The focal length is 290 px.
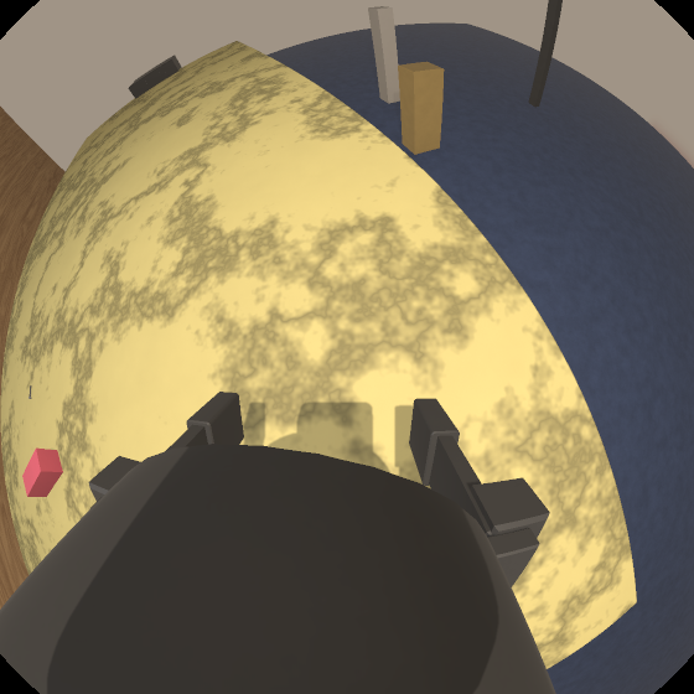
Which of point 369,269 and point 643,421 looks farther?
point 643,421

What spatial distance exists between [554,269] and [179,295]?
1222 mm

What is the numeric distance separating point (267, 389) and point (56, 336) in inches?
14.18

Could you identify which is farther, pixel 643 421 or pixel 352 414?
pixel 643 421

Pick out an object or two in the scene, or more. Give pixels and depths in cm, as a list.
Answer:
- block (48, 469): 17.5 cm

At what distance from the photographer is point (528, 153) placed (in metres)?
1.115

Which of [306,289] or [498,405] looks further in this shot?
[306,289]

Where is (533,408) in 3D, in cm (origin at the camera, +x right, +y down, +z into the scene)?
(11.6, 3.8, 15.1)

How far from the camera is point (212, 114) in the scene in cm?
34.2

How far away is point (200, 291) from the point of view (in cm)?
21.6

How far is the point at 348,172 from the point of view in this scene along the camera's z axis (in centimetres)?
23.0

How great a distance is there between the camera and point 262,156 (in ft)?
0.860

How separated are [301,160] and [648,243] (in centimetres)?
180.2

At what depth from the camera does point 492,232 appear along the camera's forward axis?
999mm

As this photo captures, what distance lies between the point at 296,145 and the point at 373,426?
0.291 metres

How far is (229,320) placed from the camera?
203 mm

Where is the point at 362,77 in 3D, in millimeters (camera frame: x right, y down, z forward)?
(124, -2166, 1598)

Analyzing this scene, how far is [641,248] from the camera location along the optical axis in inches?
33.74
